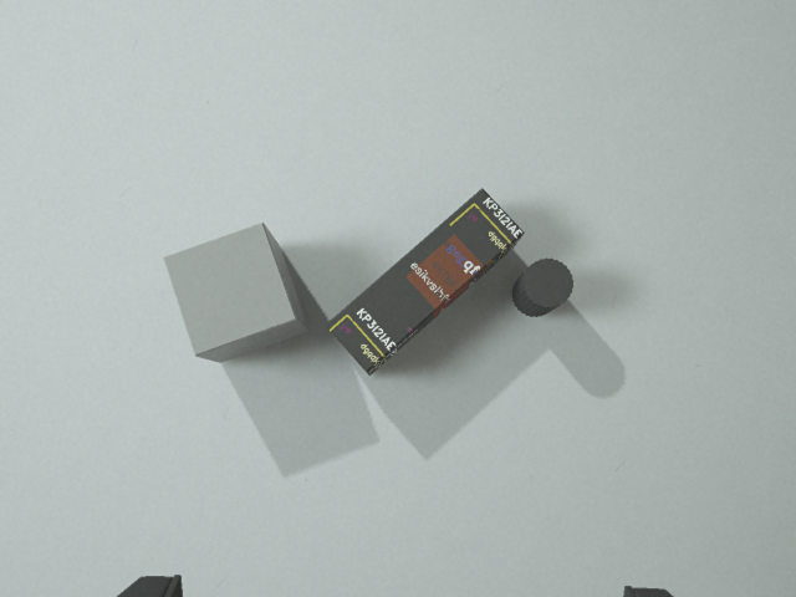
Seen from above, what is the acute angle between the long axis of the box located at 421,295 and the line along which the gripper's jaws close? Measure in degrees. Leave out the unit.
43
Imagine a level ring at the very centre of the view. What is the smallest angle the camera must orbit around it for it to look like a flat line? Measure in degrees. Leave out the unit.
81
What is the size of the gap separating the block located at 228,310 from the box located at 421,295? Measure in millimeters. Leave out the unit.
9
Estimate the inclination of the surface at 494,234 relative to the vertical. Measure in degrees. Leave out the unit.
90
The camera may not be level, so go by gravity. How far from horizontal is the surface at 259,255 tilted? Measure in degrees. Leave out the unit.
0
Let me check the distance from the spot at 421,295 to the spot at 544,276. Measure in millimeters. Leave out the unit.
44
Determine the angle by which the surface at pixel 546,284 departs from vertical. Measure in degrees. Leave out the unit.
90
